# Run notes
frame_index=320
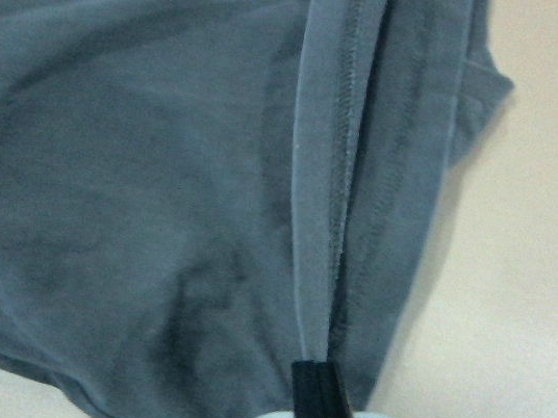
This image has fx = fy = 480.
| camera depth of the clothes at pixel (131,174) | 21 centimetres. |
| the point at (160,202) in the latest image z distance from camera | 20 centimetres. |
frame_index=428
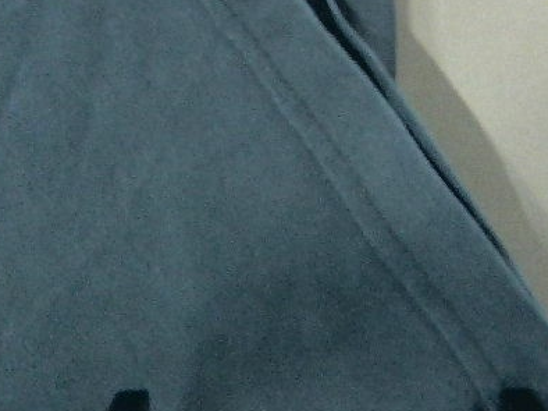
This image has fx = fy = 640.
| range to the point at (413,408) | 16 centimetres. |
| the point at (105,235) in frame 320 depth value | 20 centimetres. |
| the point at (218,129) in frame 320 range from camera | 21 centimetres. |
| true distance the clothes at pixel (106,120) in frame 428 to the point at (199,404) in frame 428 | 8 centimetres. |
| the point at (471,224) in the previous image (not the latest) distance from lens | 21 centimetres. |
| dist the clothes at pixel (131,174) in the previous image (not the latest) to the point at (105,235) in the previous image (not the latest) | 3 centimetres. |
